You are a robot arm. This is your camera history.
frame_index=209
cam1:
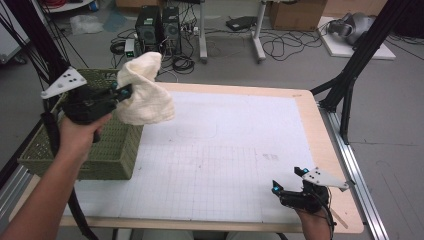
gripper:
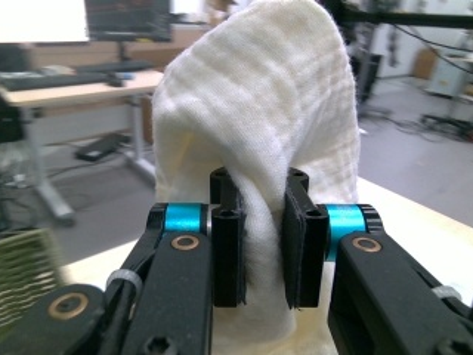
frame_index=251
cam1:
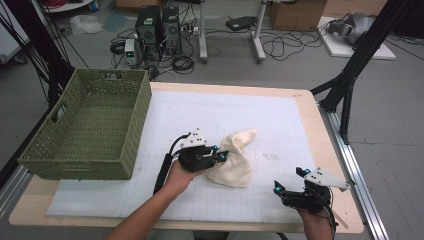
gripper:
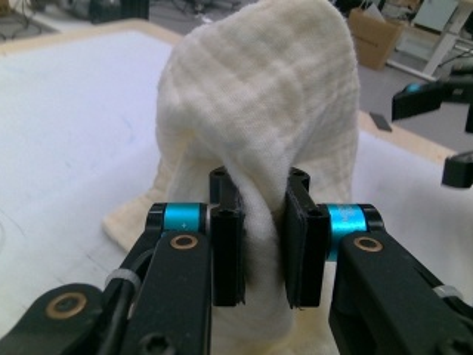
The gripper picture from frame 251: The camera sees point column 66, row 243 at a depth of 19 cm.
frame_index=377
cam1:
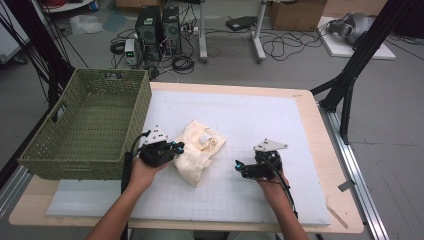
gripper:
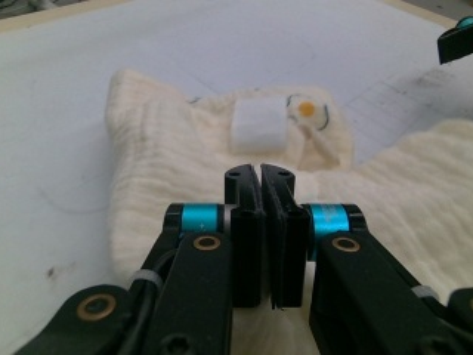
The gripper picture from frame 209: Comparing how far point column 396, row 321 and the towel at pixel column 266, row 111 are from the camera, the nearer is point column 396, row 321.
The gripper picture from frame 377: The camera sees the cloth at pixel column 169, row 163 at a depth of 13 cm.
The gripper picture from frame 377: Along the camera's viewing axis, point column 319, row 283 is 7 cm out.
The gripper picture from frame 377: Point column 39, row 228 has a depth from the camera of 16 cm.
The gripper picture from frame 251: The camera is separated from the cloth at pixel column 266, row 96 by 10 cm.
